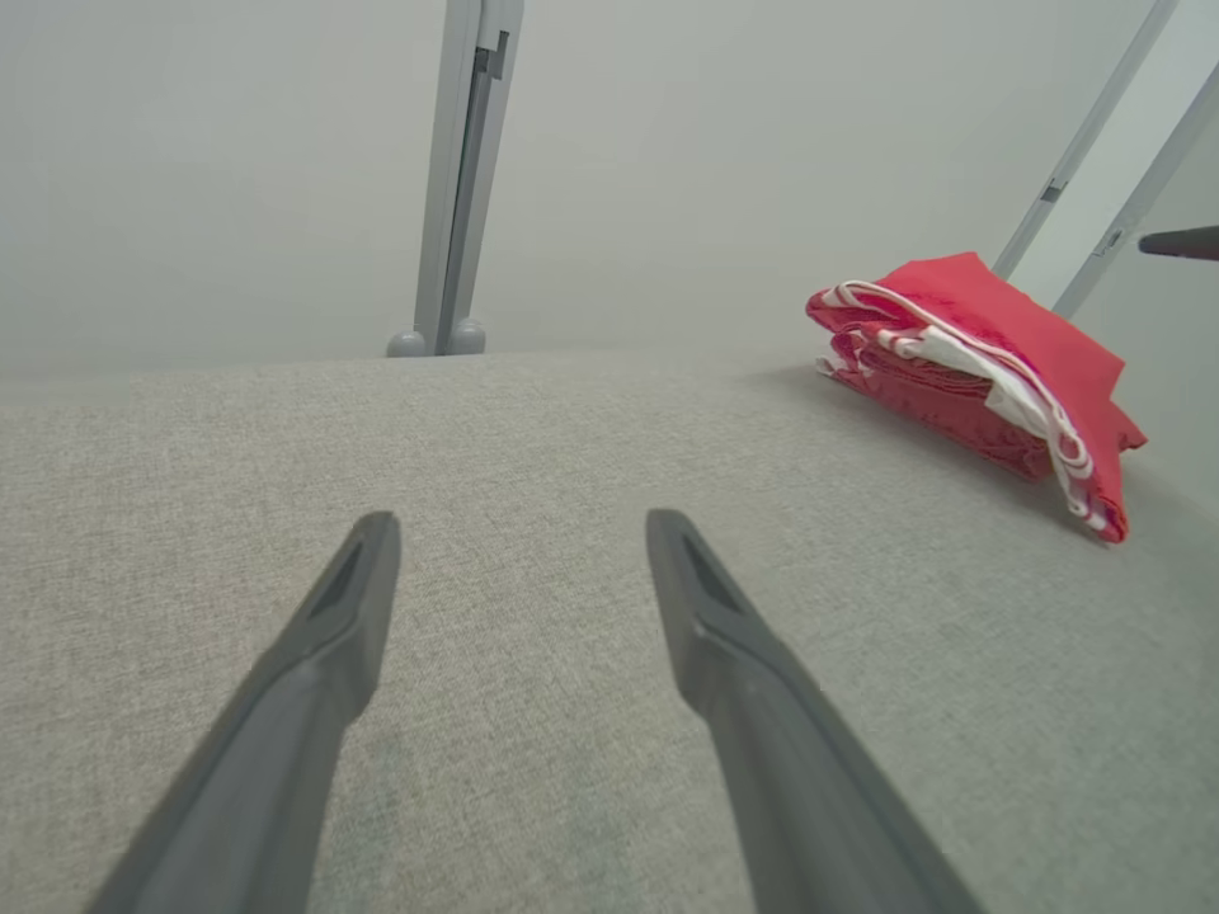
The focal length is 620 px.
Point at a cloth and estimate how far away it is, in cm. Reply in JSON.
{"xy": [973, 359], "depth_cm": 30.5}
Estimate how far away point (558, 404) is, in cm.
30.0
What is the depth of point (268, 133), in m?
0.46
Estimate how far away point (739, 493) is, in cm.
25.9
